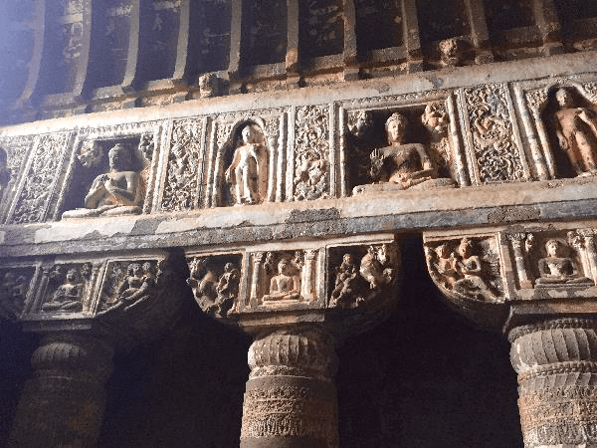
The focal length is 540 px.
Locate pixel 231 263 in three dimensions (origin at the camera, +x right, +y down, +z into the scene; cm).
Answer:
(-60, 35, 476)

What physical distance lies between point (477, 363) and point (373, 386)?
1067 mm

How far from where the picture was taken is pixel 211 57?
21.6 ft

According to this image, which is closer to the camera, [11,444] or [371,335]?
[11,444]

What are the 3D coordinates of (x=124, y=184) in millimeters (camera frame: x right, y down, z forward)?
(-1828, -414, 5637)

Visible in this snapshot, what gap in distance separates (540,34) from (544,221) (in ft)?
7.67

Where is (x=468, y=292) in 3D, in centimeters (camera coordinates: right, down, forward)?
(131, 53, 412)

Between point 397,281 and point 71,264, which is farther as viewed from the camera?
point 71,264

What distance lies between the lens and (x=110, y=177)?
5668mm

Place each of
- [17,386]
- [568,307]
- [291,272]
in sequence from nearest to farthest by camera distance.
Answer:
[568,307] < [291,272] < [17,386]

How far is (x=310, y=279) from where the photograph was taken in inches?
177

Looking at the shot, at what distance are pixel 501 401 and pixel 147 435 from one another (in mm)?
3638

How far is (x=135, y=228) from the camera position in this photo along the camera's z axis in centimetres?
509

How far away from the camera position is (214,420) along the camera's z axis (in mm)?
5656

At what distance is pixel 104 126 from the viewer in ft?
19.5

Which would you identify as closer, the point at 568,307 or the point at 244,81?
the point at 568,307

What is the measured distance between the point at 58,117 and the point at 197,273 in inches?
117

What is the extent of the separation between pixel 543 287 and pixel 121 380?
14.6 ft

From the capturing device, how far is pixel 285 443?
3844 mm

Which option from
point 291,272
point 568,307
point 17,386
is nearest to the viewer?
point 568,307

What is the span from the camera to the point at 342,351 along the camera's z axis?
5738 millimetres

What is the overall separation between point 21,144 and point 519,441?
19.9ft

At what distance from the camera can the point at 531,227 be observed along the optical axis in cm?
423
